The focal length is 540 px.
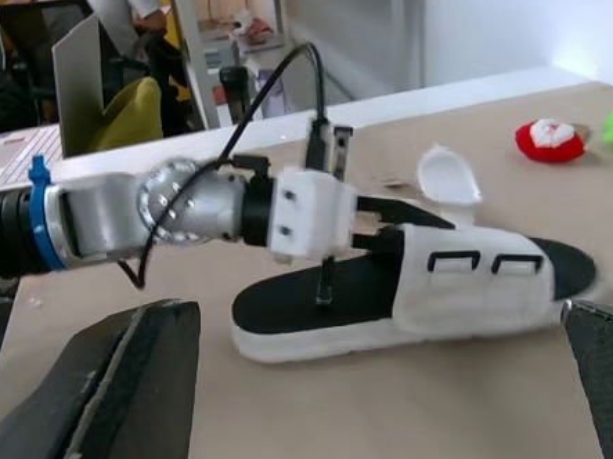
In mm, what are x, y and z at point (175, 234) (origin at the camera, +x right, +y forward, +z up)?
(-82, 341, -3)

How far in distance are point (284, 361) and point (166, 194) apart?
0.434ft

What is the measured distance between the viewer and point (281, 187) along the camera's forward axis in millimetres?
309

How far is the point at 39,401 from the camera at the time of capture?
0.063 meters

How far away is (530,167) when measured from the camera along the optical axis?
56.8cm

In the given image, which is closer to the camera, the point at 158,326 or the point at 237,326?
the point at 158,326

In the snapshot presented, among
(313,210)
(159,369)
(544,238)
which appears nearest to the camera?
(159,369)

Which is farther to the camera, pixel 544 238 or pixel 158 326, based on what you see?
pixel 544 238

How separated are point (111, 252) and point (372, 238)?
0.165m

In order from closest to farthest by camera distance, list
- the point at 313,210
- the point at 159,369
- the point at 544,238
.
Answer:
the point at 159,369 < the point at 313,210 < the point at 544,238

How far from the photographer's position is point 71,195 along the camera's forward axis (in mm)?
338

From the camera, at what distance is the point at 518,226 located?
18.52 inches

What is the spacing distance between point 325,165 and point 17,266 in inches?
8.03

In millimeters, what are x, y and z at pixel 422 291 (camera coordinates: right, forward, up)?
(71, 325, -38)

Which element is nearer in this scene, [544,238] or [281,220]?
[281,220]

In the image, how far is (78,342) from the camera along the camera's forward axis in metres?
0.073

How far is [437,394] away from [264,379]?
0.370 feet

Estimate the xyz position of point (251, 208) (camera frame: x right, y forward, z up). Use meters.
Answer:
(-0.033, 0.327, 0.013)

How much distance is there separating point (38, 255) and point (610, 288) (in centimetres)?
39.2

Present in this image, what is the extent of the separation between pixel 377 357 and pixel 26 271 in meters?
0.232

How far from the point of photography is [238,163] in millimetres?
352

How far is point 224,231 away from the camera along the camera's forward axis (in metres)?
0.332

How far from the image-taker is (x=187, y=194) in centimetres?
33.1
